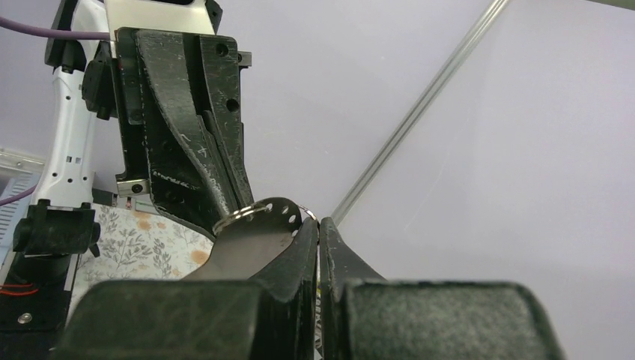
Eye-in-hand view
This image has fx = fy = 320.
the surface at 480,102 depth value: 85.1cm
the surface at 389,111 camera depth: 97.1cm
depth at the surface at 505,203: 74.4cm
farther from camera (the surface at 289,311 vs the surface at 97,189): the surface at 97,189
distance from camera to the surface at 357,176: 107.8cm
